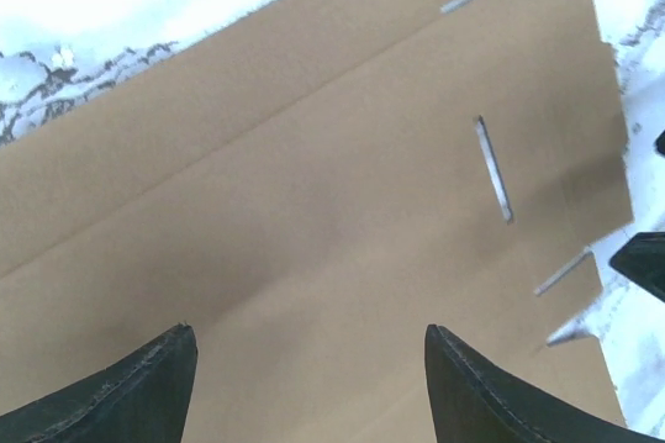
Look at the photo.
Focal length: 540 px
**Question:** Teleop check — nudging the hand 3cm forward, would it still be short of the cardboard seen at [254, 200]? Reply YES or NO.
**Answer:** YES

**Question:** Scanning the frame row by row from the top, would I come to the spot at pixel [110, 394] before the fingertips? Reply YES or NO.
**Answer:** NO

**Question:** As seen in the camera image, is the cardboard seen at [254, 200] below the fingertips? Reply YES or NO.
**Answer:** NO

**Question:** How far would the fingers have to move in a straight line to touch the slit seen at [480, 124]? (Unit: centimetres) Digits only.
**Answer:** 11.8

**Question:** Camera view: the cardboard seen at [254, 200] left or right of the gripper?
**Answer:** left

